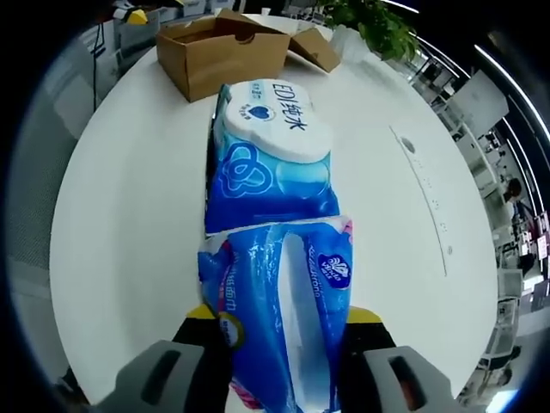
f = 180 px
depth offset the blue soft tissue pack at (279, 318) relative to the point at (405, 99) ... -34.7 centimeters
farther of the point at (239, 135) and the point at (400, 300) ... the point at (400, 300)
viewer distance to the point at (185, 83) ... 15.5 centimeters
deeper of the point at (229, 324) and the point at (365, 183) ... the point at (365, 183)
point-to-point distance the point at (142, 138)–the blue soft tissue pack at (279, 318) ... 22.7 centimeters
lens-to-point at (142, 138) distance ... 14.7 centimeters
